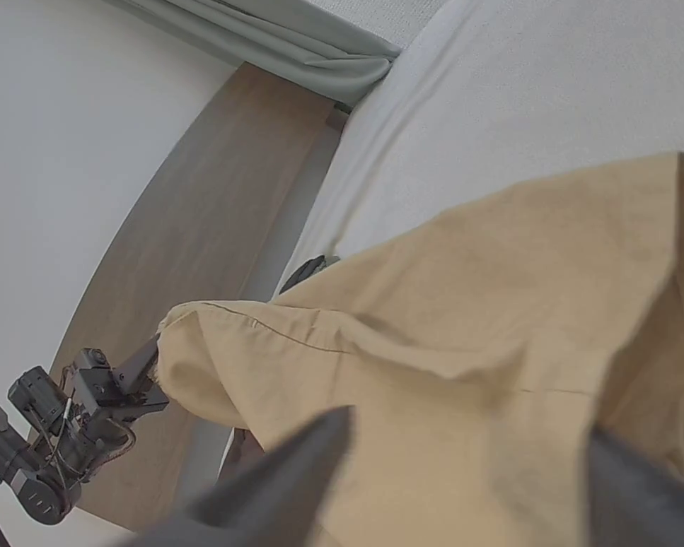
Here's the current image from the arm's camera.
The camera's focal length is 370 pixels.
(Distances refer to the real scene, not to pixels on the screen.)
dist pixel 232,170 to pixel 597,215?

118.2 centimetres

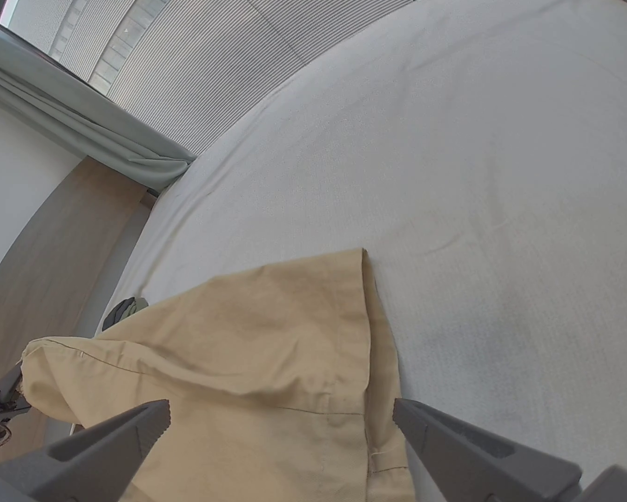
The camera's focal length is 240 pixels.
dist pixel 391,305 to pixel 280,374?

8.1 centimetres

